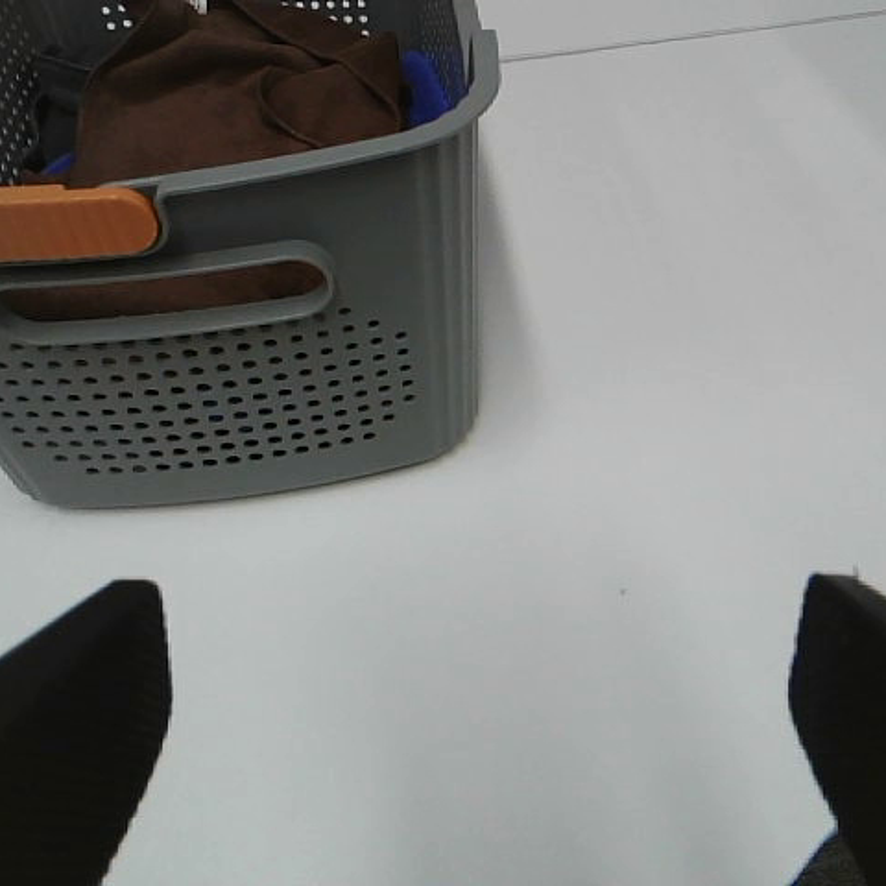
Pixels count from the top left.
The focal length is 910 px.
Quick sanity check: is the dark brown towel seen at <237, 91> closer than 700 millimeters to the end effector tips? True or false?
True
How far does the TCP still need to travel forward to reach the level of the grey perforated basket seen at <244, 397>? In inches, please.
The remaining forward travel before the fingers are even with the grey perforated basket seen at <244, 397> is 10.0 inches.
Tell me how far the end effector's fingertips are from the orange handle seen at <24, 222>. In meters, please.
The distance from the fingertips to the orange handle seen at <24, 222> is 0.233 meters.
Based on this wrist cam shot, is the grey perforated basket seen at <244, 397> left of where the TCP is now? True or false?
True
